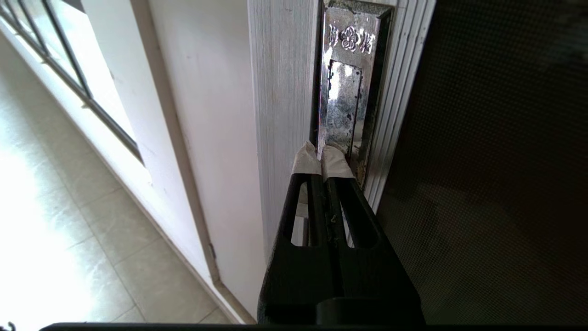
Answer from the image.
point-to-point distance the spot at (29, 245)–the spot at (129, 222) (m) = 0.6
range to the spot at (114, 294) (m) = 1.5
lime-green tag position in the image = not in the image
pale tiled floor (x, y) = (59, 239)
